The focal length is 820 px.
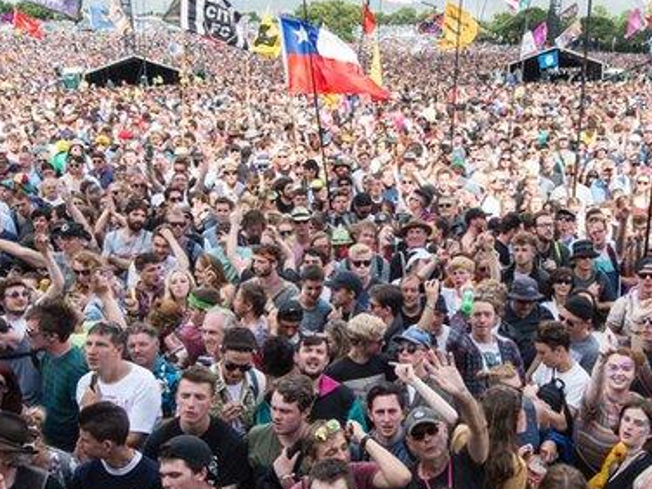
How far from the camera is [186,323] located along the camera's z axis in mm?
6554

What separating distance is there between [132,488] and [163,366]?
1830 mm

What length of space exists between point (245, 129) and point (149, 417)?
23093 mm

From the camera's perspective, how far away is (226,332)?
18.5 feet

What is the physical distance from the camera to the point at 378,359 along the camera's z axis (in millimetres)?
5371

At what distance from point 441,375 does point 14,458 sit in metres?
2.10

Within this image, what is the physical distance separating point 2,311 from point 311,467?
3.95m

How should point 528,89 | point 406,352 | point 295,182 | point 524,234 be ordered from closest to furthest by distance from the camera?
point 406,352 < point 524,234 < point 295,182 < point 528,89

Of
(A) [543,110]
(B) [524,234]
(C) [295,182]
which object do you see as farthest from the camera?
(A) [543,110]

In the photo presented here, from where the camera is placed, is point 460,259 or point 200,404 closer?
point 200,404

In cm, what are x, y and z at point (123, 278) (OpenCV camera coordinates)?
(-197, 35, 833)

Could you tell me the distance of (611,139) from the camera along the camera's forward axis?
24657 mm

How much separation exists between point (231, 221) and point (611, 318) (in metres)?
4.60

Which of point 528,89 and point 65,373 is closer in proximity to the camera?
point 65,373

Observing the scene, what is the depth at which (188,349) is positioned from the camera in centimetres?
627

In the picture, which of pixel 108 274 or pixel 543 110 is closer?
pixel 108 274

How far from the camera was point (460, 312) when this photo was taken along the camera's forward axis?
665cm

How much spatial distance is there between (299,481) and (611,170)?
43.7 feet

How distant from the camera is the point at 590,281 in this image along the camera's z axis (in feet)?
25.4

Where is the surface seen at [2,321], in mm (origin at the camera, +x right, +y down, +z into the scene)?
(-2233, 552, 5933)

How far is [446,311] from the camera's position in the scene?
684 cm

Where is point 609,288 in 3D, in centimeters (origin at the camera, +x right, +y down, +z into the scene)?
(296, 46, 828)

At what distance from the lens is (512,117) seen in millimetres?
32312
